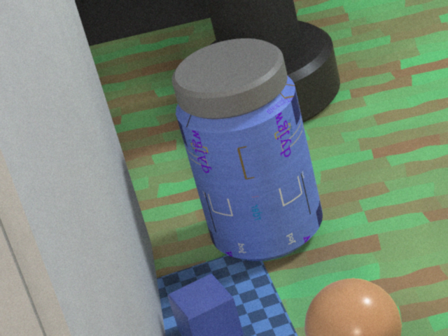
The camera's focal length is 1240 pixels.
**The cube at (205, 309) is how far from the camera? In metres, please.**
Around 0.579 m

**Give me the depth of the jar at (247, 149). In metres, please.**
Around 0.597 m

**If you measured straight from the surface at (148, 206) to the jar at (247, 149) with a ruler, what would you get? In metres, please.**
Around 0.129 m

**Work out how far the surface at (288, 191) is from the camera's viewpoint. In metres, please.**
Around 0.617 m

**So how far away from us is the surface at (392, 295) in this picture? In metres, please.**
Around 0.599 m

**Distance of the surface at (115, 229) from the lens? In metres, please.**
Around 0.503 m

